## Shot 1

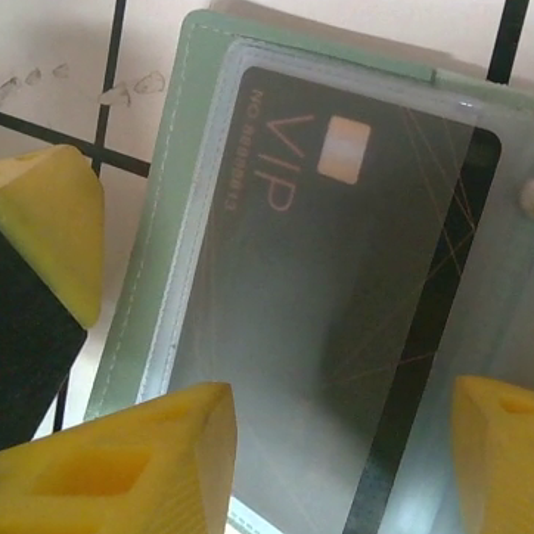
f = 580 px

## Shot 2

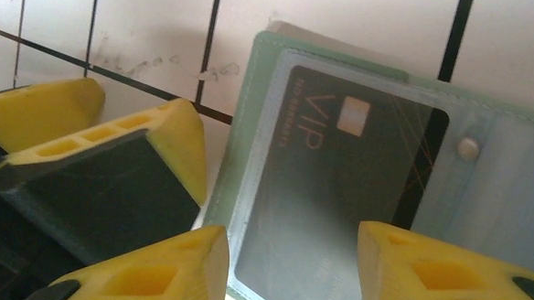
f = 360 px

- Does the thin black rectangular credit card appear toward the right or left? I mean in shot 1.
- Right
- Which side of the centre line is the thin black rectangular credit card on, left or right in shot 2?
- Right
